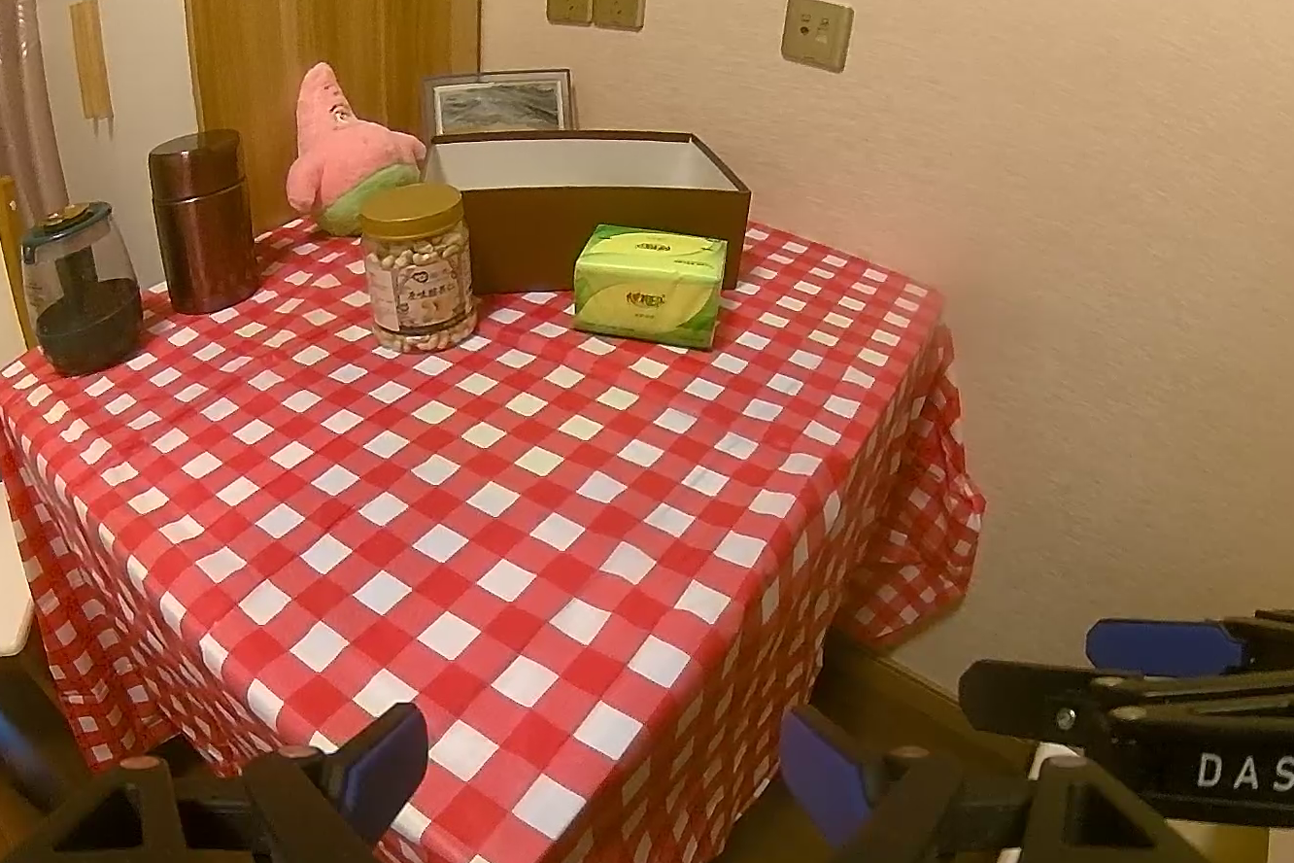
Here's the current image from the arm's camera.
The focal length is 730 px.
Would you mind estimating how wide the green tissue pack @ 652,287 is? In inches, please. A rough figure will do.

5

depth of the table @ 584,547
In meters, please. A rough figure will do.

0.47

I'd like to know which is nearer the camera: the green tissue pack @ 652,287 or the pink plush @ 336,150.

green tissue pack

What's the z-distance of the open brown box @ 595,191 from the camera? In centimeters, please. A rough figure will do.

66

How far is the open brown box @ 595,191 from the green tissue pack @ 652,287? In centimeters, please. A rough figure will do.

13

